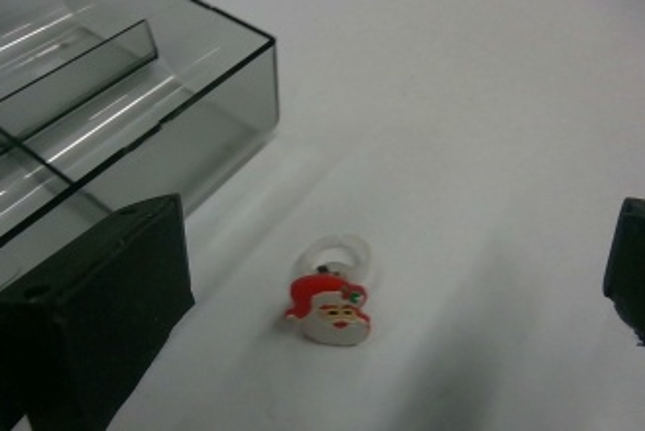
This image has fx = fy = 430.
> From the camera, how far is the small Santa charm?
4.2 inches.
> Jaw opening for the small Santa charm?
0.8 inches.
